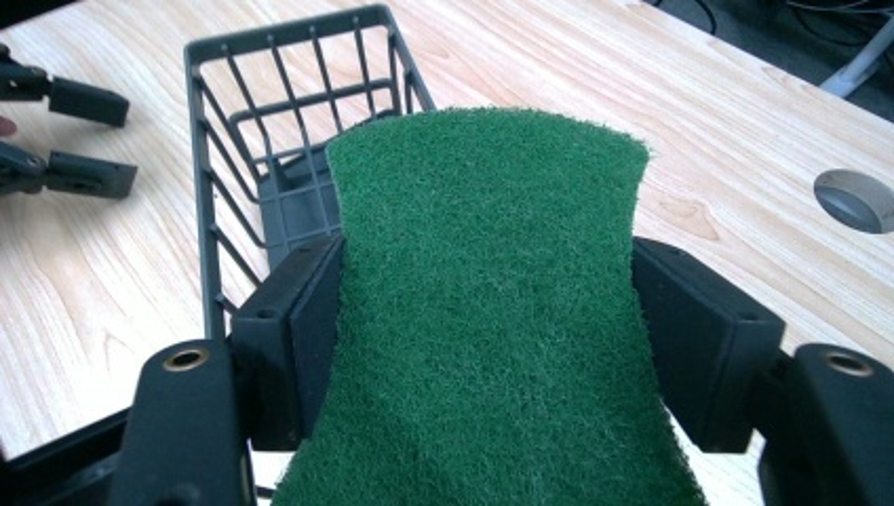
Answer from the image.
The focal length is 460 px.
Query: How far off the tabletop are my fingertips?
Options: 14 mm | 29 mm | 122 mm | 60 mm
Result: 122 mm
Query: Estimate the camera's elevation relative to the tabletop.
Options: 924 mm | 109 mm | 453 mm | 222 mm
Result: 222 mm
